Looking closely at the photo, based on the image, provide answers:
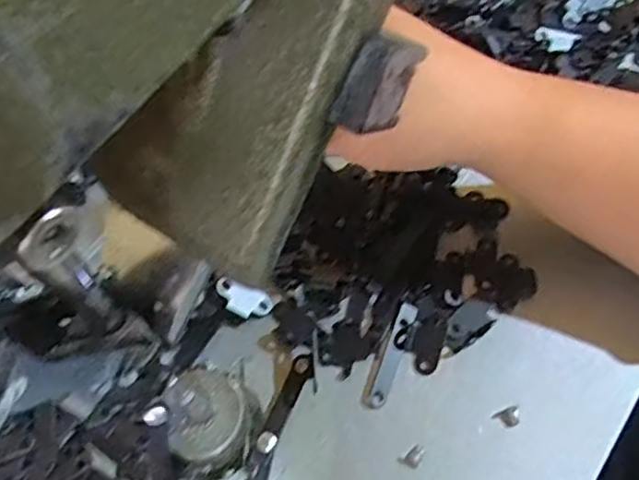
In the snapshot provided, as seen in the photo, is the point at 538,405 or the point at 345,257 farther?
the point at 345,257

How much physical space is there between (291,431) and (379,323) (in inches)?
2.54

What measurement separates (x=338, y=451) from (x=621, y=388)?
0.13m

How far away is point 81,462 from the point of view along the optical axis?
29.1 cm

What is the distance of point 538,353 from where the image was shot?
0.999ft

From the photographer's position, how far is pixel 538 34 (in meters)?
0.39

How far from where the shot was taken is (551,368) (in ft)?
0.99

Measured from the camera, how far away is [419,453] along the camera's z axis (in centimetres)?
28.9

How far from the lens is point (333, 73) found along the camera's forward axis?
135 mm

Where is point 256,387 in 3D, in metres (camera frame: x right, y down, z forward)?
(-0.029, 0.068, 0.306)

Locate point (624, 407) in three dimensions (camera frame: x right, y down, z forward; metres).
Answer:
(0.135, 0.074, 0.292)

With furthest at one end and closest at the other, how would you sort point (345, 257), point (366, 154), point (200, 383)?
point (345, 257) > point (200, 383) > point (366, 154)

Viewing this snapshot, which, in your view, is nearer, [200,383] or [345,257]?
[200,383]

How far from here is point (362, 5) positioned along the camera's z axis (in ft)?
0.42

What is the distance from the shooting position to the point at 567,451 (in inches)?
11.21

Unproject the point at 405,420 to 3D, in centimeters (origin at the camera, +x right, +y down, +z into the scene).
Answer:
(3.8, 8.1, 29.6)

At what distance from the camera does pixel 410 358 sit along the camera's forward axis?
1.009 feet

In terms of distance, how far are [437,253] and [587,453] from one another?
112 millimetres

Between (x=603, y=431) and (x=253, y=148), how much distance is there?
8.78 inches

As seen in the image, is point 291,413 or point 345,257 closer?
point 291,413

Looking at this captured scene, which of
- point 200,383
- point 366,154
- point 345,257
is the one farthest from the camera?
point 345,257

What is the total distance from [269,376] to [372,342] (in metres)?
0.05

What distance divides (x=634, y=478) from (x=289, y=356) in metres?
0.28
